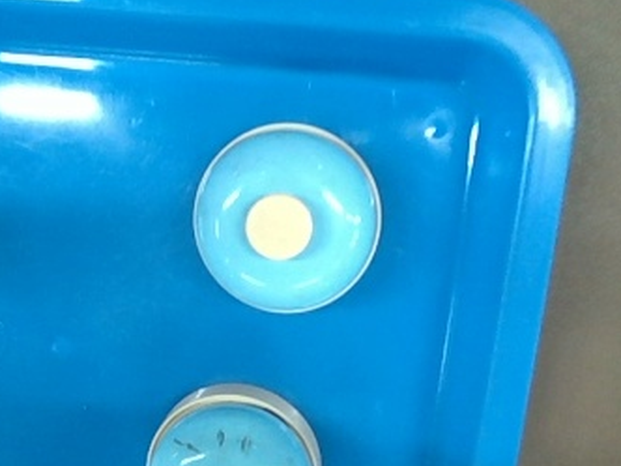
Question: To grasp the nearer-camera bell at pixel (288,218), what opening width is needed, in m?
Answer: 0.060 metres

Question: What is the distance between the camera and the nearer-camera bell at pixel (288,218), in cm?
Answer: 21.5 centimetres

